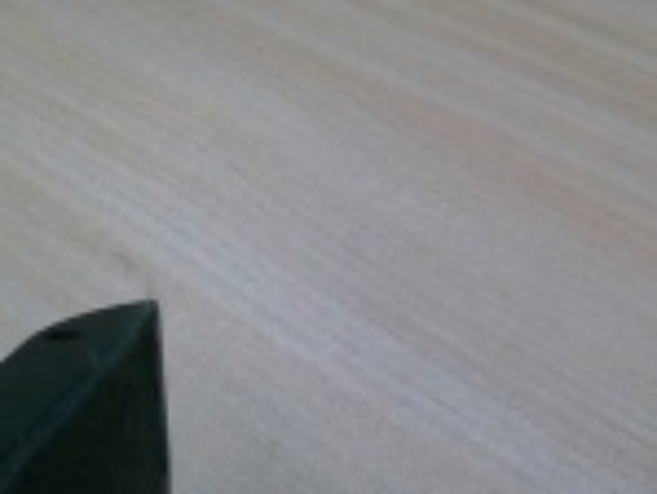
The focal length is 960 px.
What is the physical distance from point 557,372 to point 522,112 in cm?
5.4

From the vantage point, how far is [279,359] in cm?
14.5

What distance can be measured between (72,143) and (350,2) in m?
0.061

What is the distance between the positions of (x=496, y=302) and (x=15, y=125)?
90mm

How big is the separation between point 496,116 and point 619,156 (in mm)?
23

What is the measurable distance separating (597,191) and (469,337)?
0.037 metres

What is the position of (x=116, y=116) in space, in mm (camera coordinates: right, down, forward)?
(-37, -23, 177)

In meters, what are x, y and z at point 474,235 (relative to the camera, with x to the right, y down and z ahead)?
(0.024, -0.002, 0.157)

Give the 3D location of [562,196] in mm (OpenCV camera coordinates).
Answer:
(40, -9, 161)

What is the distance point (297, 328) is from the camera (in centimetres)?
14.8

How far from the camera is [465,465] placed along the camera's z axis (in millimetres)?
133

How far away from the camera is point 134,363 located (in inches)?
3.43

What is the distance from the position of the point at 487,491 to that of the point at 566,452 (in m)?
0.013

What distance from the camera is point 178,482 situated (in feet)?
0.441

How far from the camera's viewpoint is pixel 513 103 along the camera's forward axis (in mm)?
175

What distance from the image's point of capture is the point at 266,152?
170 millimetres

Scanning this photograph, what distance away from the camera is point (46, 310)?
0.501ft

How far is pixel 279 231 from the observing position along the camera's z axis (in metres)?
0.160

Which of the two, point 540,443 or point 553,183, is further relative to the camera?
point 553,183
